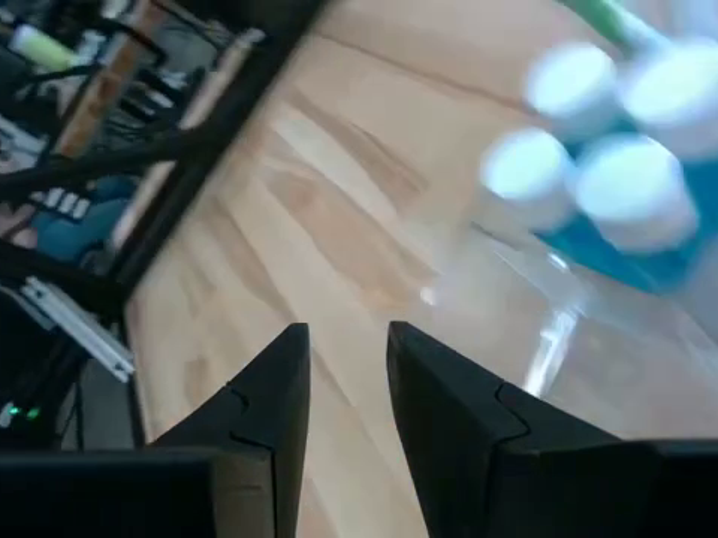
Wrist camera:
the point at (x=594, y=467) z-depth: 4 cm
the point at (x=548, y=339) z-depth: 22 cm
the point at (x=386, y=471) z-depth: 25 cm
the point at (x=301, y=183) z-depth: 40 cm
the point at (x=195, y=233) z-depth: 50 cm
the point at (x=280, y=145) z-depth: 45 cm
